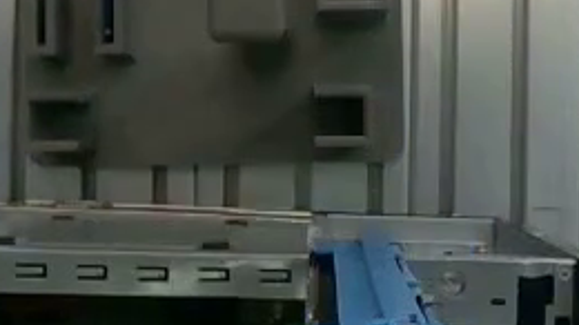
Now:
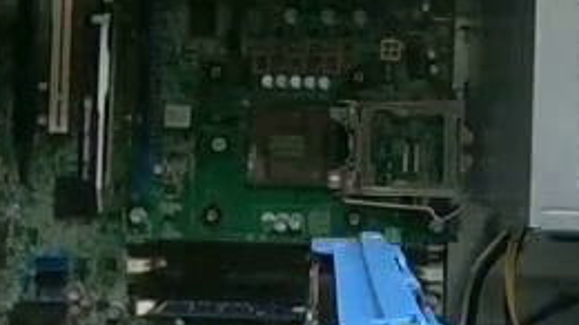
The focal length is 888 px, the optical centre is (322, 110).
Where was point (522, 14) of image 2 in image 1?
out of view
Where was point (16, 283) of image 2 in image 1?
out of view
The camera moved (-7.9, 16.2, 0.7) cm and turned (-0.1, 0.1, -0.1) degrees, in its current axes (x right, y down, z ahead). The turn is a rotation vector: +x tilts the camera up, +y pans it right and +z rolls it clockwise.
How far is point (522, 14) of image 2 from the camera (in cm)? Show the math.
Match in image 1: out of view, so can't triangulate
Estimated depth: about 34.6 cm
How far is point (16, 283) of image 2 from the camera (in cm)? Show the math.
Match in image 1: out of view, so can't triangulate
Estimated depth: about 45.9 cm
